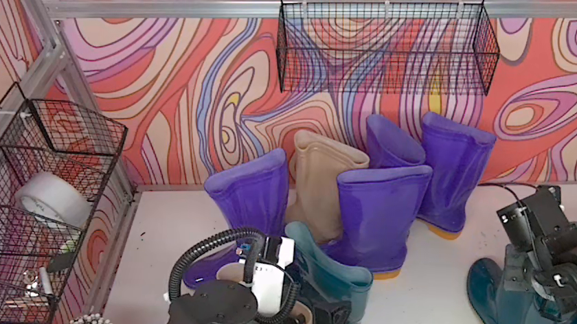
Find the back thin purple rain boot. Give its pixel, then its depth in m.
(391, 145), 0.988 m
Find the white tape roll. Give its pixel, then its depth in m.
(47, 195), 0.753 m
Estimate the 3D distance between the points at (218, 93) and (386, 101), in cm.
36.0
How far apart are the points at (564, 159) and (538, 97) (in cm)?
21.7
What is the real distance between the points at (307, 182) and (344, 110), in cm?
22.5
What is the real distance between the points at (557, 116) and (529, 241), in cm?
66.1
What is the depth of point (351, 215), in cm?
94.4
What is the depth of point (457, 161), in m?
0.99
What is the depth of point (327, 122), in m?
1.14
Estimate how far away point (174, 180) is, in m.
1.25
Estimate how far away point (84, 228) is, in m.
0.72
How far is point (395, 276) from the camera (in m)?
1.06
